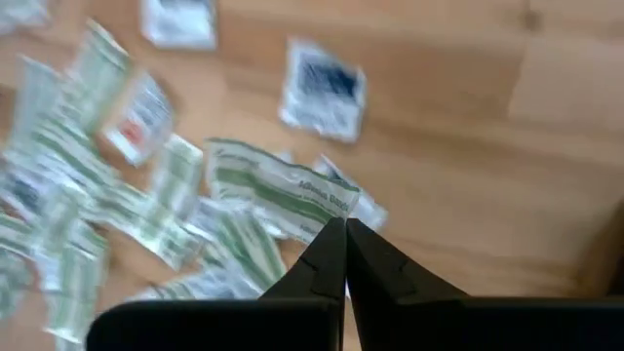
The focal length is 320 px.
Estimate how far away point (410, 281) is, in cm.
6.3
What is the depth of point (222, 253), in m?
0.229
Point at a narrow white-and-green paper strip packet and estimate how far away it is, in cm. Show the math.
Position in the image: (295, 199)
Edges: (261, 224), (285, 162)
Apparent size = √((285 − 261)² + (224 − 162)²) = 66 px
Actual size ≈ 4.6 cm
Depth = focal length × actual size / apparent size = 320 × 4.6 / 66 = 22.3 cm
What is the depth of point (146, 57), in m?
0.219
